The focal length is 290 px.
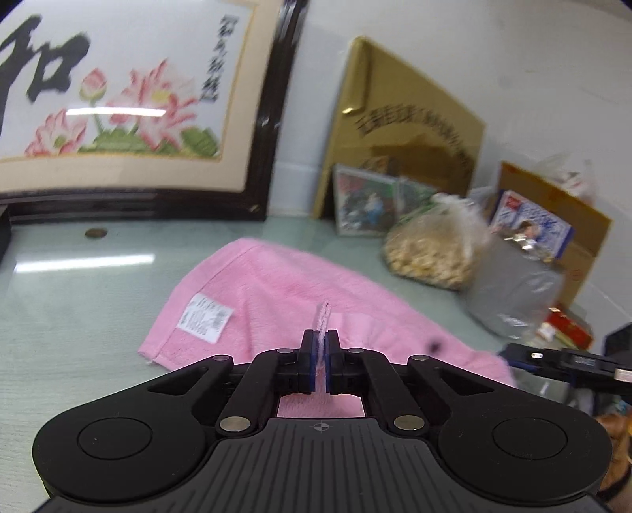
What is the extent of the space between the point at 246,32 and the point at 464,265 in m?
0.535

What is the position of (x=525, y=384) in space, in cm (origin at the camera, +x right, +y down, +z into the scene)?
(24.9, 14.3, 27.7)

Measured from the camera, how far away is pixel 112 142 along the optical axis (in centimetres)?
30.9

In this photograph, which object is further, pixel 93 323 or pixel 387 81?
pixel 387 81

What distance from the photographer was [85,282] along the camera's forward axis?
0.763 ft

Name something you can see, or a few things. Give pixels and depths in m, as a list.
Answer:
- pale green desk (71, 300): 0.205 m

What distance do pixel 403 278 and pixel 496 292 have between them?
15.3cm

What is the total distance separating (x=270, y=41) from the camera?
0.375 m

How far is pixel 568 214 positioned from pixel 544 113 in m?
0.645

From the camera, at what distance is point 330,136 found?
1.875 feet

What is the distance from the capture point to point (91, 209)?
0.318 metres

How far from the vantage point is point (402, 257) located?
465 mm

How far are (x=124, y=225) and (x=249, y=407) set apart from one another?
0.396 meters

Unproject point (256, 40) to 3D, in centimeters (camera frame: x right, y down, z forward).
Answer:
(-10.7, -36.6, 36.2)

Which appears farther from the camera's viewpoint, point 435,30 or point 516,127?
point 516,127

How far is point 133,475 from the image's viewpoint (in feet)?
0.120

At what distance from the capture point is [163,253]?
1.072 feet

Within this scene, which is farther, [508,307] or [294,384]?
[508,307]
